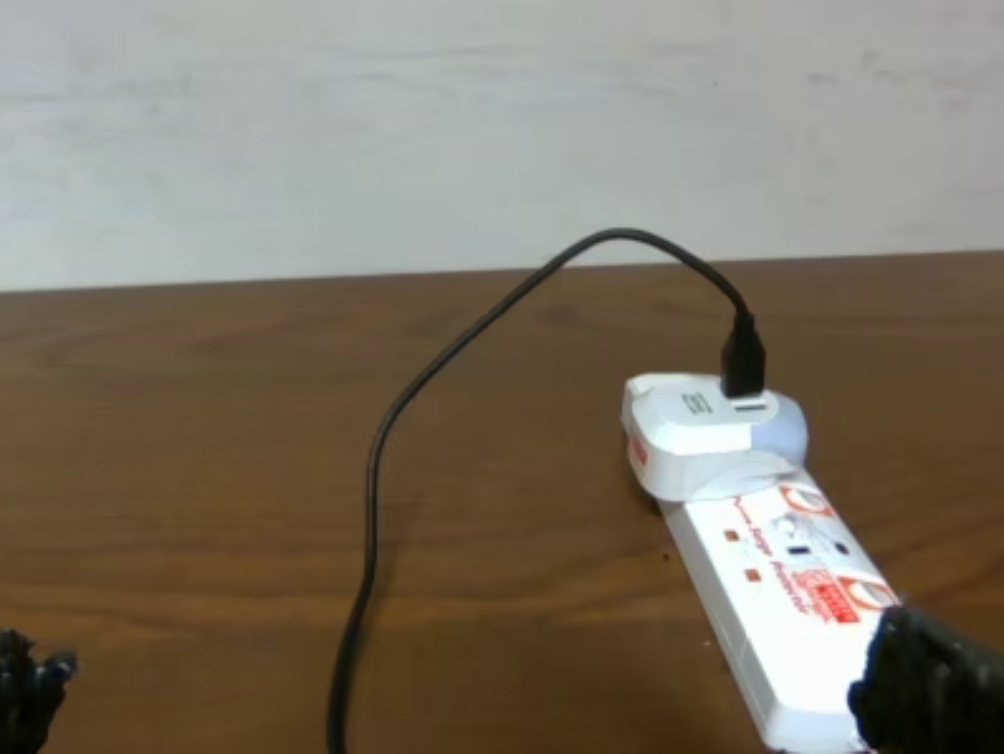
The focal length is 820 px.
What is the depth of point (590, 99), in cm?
56.2
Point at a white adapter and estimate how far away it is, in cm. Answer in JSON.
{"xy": [795, 593], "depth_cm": 29.5}
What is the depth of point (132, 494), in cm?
40.5
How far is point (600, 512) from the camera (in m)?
0.379
